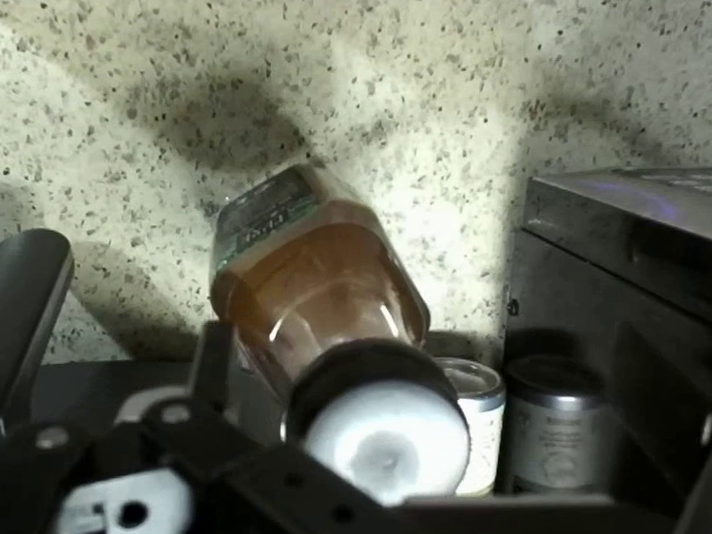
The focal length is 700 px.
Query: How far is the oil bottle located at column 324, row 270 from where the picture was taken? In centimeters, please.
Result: 20.6 centimeters
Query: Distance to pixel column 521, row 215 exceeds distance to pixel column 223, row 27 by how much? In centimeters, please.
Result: 5.3 centimeters
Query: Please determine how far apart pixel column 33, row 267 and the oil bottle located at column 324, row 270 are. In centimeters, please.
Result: 13.3 centimeters
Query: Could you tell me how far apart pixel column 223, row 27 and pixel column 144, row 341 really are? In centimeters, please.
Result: 15.9 centimeters
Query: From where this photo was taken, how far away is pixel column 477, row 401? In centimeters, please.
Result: 34.0 centimeters
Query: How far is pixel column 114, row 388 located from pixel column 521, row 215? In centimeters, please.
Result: 22.1 centimeters
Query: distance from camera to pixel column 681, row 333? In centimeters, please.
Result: 22.9 centimeters
